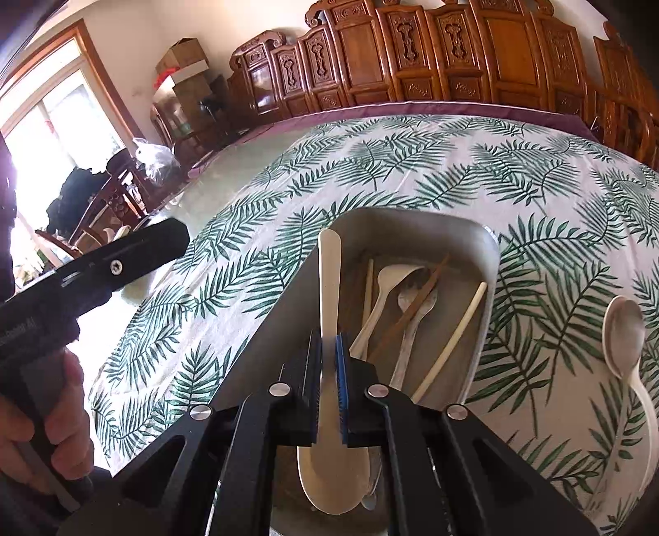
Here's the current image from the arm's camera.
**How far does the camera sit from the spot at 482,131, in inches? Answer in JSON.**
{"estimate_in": 12.9}

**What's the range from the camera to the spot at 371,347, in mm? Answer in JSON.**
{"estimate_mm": 168}

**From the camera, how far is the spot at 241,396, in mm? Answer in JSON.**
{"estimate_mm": 140}

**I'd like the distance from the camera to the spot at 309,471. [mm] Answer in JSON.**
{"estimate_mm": 92}

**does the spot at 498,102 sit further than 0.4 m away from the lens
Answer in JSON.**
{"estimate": true}

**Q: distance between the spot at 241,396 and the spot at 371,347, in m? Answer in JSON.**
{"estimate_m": 0.092}

